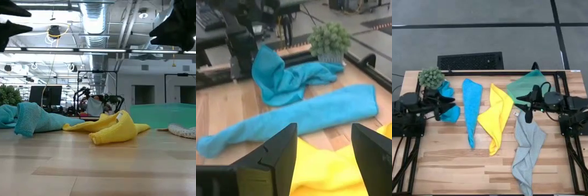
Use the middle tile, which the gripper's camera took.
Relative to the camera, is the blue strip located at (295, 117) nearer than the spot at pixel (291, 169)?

No.

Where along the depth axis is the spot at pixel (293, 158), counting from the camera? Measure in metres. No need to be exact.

~0.09 m.

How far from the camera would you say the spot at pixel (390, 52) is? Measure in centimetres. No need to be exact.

~249 cm.

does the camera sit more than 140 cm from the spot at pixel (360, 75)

No.

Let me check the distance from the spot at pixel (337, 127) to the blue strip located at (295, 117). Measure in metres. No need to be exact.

~0.10 m.

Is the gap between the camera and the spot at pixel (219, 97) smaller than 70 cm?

Yes.

